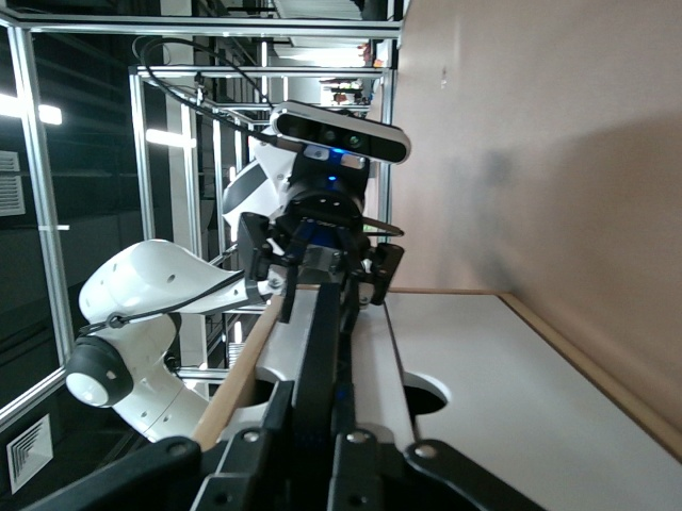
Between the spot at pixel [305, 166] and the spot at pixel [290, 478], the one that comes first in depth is the spot at pixel [290, 478].
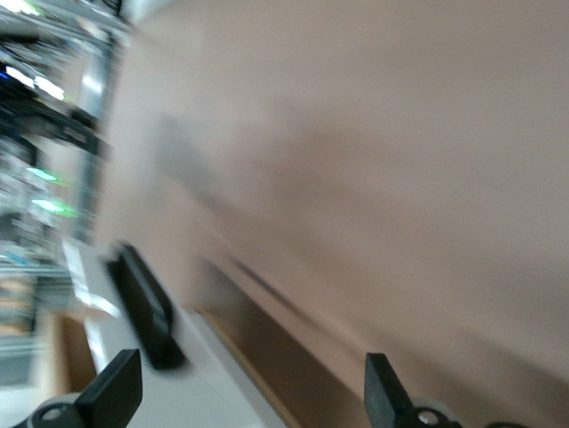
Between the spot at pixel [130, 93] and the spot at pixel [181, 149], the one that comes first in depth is the spot at pixel [181, 149].
